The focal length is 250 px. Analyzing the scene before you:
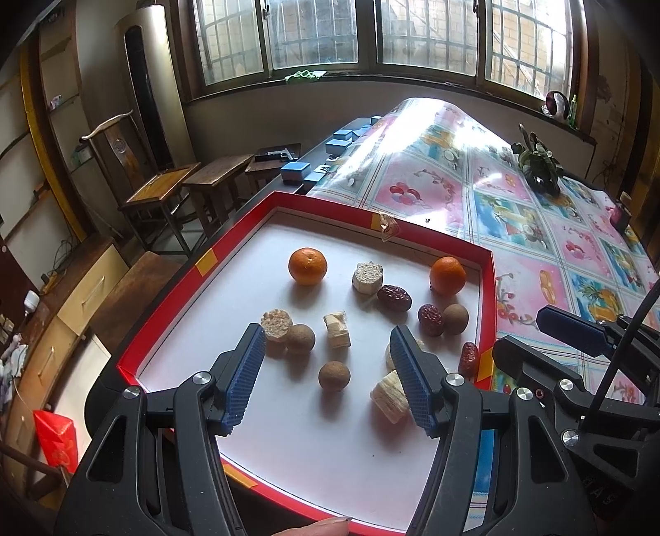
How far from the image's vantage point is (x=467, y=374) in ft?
0.518

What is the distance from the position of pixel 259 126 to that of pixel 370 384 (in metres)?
1.652

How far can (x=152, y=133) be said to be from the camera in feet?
3.916

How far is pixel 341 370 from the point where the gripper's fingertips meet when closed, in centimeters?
4.1

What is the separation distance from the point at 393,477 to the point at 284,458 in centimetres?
7.3

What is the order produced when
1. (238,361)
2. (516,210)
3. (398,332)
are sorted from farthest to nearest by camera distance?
(516,210) → (398,332) → (238,361)

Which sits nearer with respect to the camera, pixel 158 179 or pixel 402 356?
pixel 402 356

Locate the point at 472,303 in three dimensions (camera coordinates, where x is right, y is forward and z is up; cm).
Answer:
(14.0, 21.3, -3.2)

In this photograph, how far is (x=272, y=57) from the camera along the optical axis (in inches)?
47.00

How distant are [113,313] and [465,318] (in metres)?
0.866

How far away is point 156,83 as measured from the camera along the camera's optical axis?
39.88 inches

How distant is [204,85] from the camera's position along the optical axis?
1.398m

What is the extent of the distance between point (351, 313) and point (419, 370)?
127 mm

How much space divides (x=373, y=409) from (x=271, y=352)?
0.088m

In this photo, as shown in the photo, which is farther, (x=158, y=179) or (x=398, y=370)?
(x=158, y=179)

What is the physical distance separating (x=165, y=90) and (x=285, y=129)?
90.6 centimetres

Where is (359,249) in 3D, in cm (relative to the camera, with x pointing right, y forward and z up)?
(3.4, 26.3, 2.1)

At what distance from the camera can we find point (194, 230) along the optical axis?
1630 millimetres

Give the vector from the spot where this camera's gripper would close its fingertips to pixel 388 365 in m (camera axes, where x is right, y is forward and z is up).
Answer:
(0.046, 0.046, -0.037)

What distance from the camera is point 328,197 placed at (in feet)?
1.061

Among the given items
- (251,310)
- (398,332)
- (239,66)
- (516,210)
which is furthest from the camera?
(239,66)

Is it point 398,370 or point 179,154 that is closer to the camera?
point 398,370

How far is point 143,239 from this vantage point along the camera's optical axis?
1.291 metres

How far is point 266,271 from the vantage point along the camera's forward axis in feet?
0.804

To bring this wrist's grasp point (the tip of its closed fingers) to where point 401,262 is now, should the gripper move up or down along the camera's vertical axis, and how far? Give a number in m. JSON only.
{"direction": "up", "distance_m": 0.042}

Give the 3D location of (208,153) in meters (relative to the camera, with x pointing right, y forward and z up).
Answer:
(-0.900, 1.639, 0.877)

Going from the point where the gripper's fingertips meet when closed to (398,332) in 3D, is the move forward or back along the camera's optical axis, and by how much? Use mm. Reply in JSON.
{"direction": "back", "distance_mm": 22}
